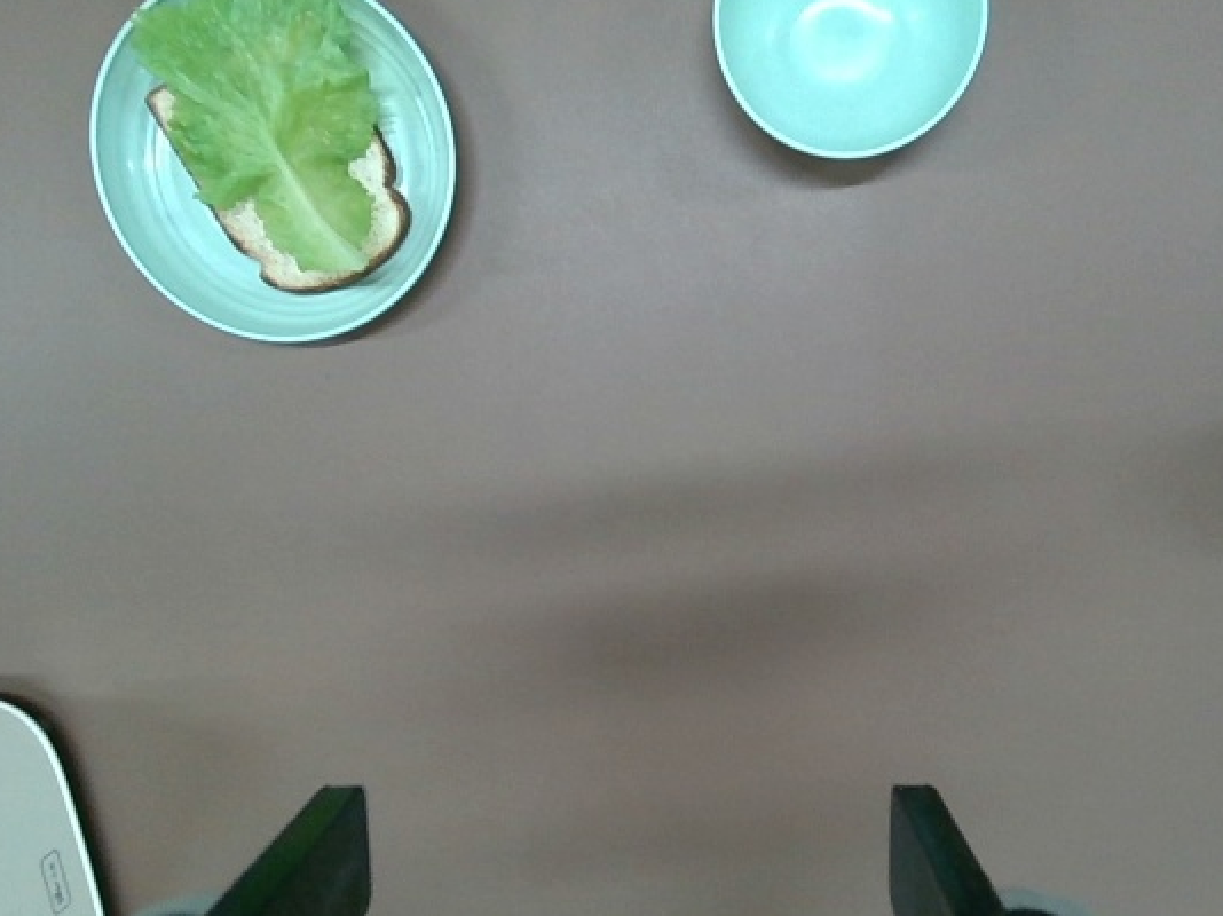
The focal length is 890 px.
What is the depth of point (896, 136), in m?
0.46
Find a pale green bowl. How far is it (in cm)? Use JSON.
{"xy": [850, 12], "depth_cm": 47.3}
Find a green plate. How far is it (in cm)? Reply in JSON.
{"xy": [168, 232], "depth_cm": 49.8}
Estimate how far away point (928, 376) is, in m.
0.52
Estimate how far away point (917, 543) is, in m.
0.53
